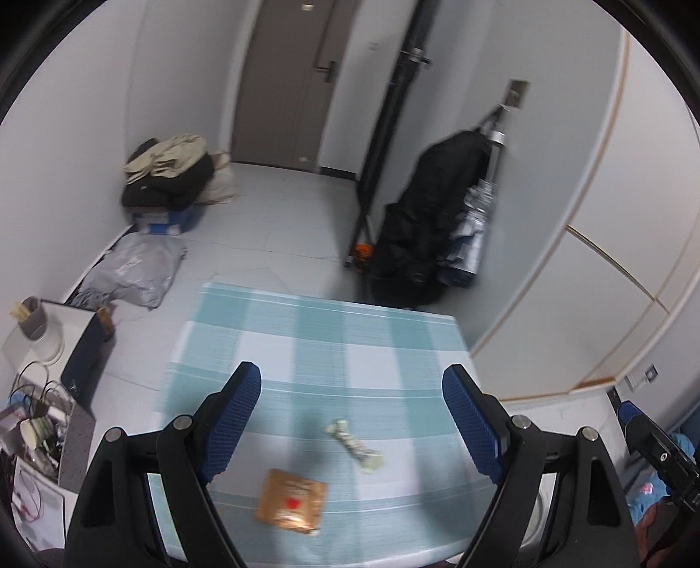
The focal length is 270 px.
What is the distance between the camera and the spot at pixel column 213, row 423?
Approximately 69 mm.
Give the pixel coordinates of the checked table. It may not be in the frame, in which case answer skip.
column 372, row 332
